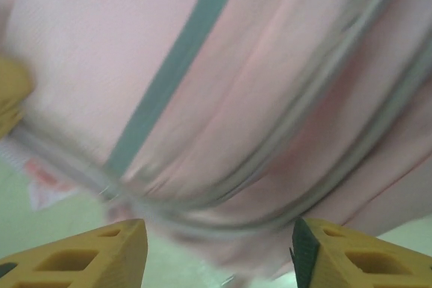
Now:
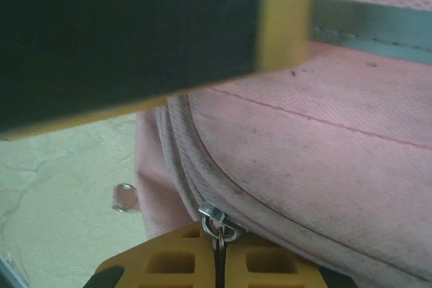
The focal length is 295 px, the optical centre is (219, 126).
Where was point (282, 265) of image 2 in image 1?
on the gripper
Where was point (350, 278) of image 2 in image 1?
on the gripper
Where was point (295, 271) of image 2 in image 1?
on the gripper
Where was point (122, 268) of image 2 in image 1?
on the gripper
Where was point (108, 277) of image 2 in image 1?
on the gripper
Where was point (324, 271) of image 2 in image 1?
on the gripper
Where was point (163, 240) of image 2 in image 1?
on the gripper
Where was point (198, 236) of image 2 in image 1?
on the gripper
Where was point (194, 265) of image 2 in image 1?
on the gripper
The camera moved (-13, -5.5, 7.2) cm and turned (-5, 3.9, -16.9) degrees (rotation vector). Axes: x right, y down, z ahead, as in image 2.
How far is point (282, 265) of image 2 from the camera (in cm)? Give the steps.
Same point in image 1: it moves with the camera, so can't triangulate
Depth by eye ≈ 7.0 cm
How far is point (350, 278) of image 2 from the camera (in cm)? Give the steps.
Same point in image 1: it moves with the camera, so can't triangulate
Depth by eye ≈ 5.9 cm
